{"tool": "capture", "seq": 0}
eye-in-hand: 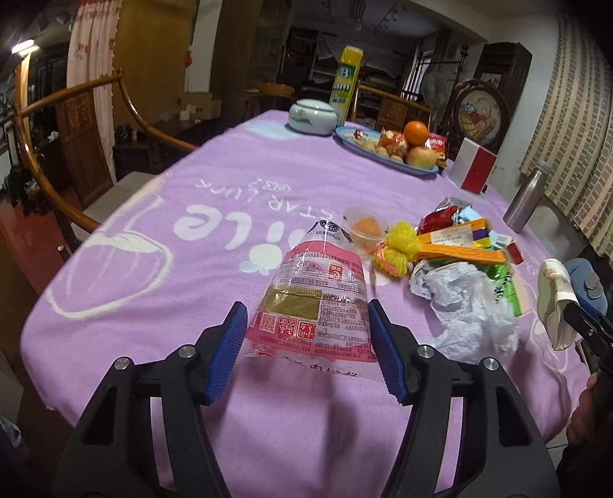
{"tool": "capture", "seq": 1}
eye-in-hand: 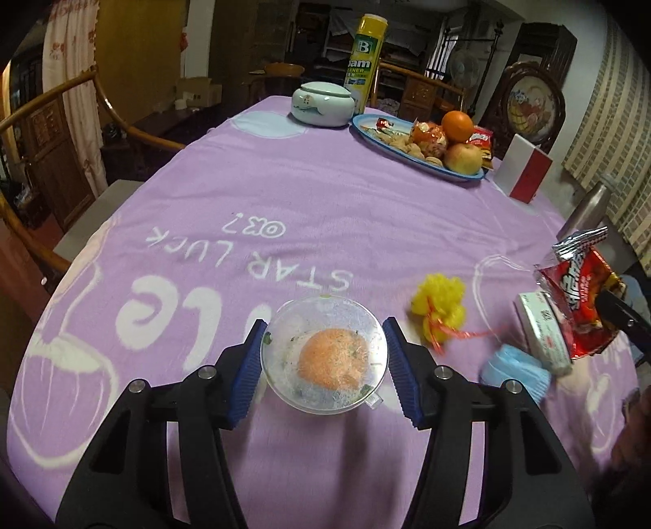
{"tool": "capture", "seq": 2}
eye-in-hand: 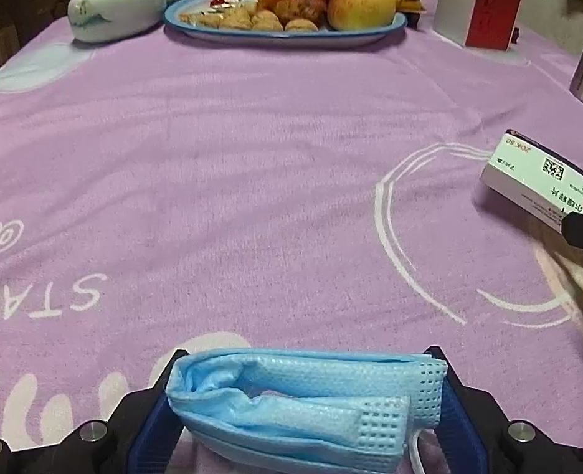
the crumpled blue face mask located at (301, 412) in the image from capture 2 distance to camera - 3.2 inches.
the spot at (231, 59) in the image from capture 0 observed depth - 65.1 inches.
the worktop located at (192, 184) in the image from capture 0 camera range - 11.5 inches.
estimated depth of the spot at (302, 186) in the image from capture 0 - 13.7 inches.
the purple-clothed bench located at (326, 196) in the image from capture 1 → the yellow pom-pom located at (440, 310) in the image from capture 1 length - 7.2 inches.
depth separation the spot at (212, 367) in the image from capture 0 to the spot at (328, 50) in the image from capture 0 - 142.0 inches.
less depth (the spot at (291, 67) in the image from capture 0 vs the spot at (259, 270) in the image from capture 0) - The spot at (259, 270) in the image from capture 0.
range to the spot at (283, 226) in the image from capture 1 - 9.4 inches.
